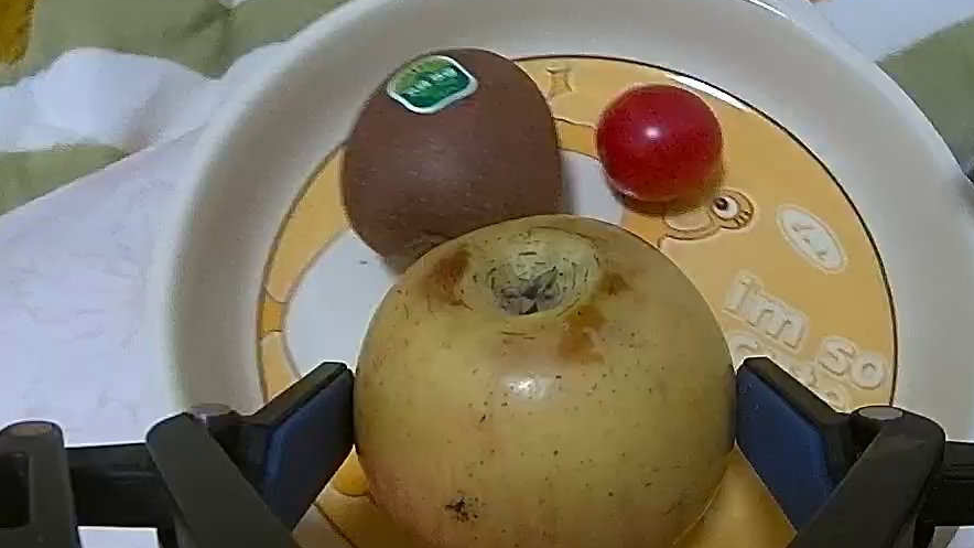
- Starting at the red cherry tomato located at <658, 139> and applying the offset to the brown kiwi twice, on which side of the brown kiwi do you land, left or right?
- Left
- Viewed upside down, would the yellow apple look lower in the photo than the brown kiwi?
- No
- To pass between the red cherry tomato located at <658, 139> and the brown kiwi without going around either, which side of the red cherry tomato located at <658, 139> should the fingers skim past, right or left?
- Left
- Adding atmospheric haze in post, where far objects fade toward gray, which of the brown kiwi or the yellow apple would keep more of its original color?
- The yellow apple
